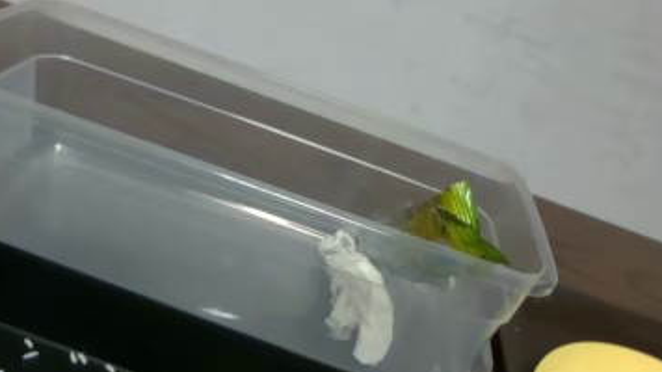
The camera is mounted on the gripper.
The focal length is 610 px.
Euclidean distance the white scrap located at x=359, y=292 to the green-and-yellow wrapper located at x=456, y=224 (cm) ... 6
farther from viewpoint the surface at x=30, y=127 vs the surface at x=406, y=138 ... surface at x=406, y=138
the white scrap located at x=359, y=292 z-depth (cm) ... 29
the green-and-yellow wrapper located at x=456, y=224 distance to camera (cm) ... 27
